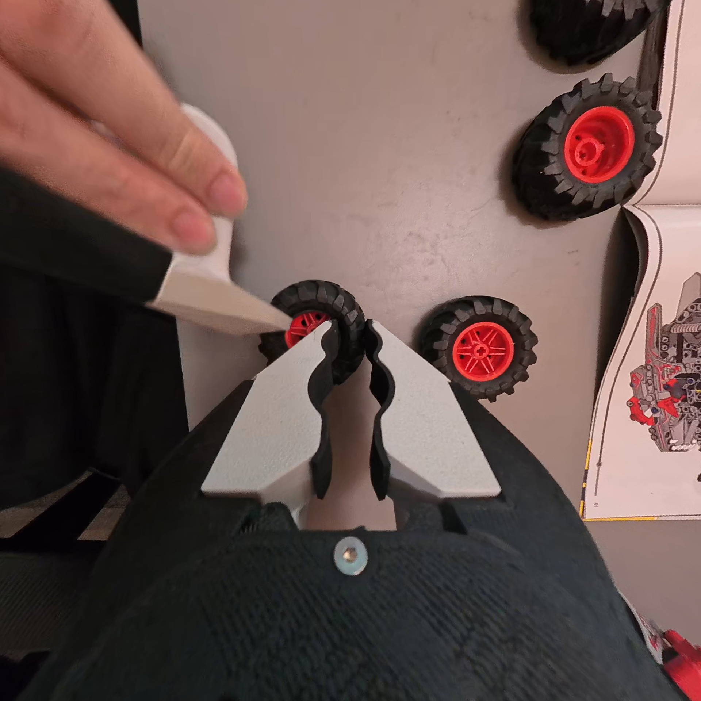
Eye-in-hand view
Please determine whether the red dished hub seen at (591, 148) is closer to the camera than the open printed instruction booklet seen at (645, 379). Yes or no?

yes

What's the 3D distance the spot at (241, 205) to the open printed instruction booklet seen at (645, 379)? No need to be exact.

23 cm

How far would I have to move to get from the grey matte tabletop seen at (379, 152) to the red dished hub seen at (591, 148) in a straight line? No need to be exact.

10 cm

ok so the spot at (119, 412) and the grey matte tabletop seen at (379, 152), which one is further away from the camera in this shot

the spot at (119, 412)

